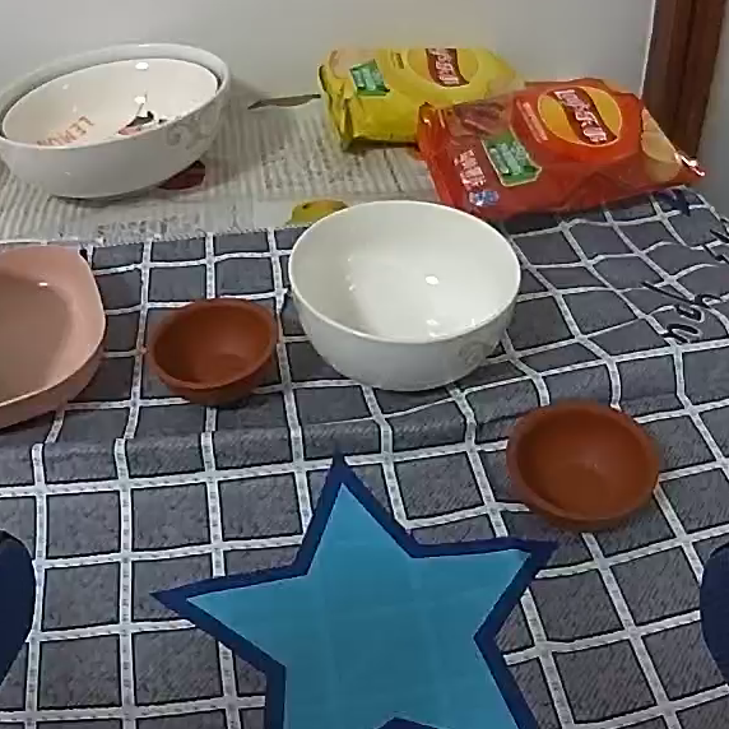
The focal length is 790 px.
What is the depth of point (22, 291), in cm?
47.1
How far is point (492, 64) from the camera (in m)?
0.650
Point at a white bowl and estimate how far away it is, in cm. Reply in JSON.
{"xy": [405, 289], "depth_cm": 45.8}
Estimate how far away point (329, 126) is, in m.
0.664
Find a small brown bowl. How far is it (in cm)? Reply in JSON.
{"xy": [583, 461], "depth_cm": 37.0}
